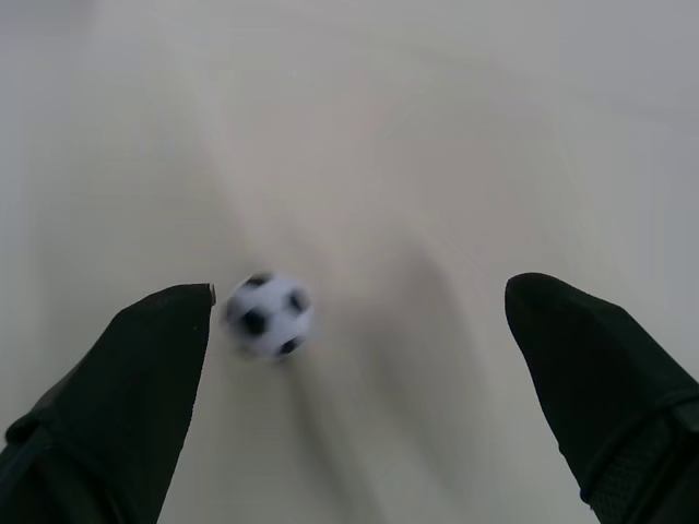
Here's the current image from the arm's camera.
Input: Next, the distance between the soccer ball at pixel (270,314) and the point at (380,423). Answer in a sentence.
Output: distance from the soccer ball at pixel (270,314) to the point at (380,423) is roughly 3.9 centimetres
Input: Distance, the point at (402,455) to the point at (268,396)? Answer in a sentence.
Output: The segment joining the point at (402,455) and the point at (268,396) has a length of 3.6 centimetres.
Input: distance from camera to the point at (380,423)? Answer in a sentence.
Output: The distance from the camera to the point at (380,423) is 10.9 centimetres.
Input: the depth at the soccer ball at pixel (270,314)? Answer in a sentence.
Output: The depth of the soccer ball at pixel (270,314) is 10.7 centimetres.
